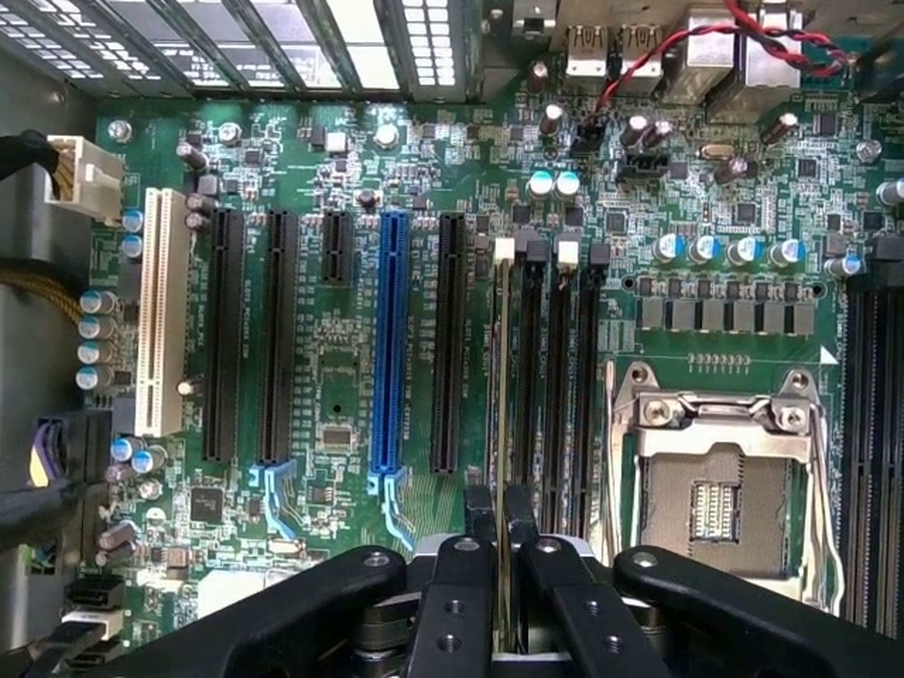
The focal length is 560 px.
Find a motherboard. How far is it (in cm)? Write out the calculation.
Location: (384, 310)
Edges: (79, 374), (847, 337)
Size in the image = sqrt((847 - 79)**2 + (374 - 337)**2) = 769 px
Actual size ~ 27.2 cm
Distance from the camera = focal length * actual size / size in the image = 560 * 27.2 / 769 = 19.8 cm
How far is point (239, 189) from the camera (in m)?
0.203
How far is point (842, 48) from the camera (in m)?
0.186
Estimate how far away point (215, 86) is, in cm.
19.7
